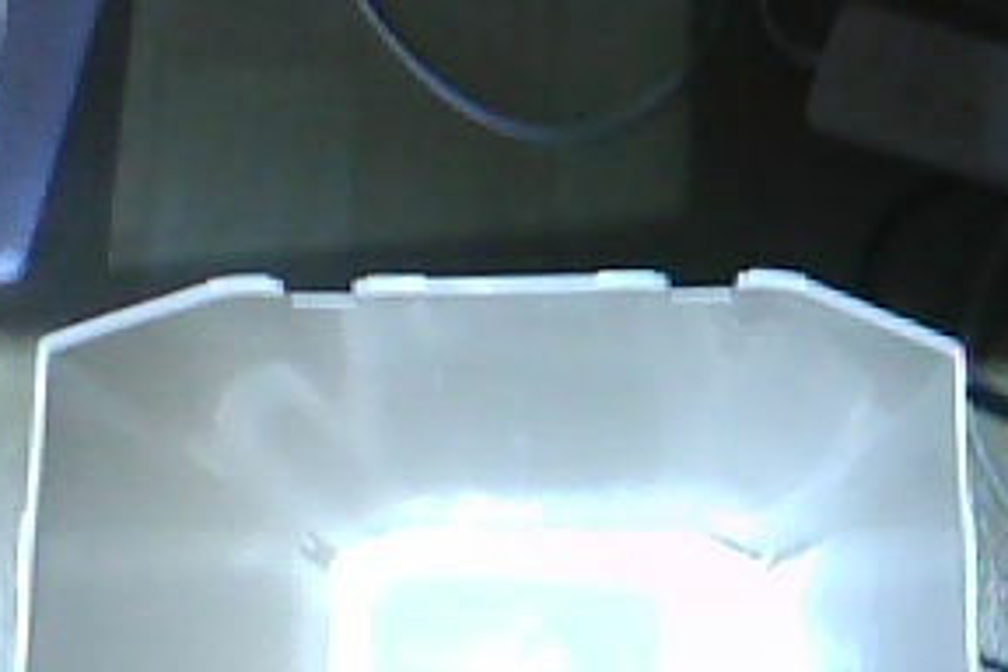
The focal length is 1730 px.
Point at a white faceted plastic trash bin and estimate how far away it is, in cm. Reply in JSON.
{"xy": [407, 558], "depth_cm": 107.0}
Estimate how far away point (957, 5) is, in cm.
108.8
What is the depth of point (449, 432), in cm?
86.9
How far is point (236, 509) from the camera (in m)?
0.90
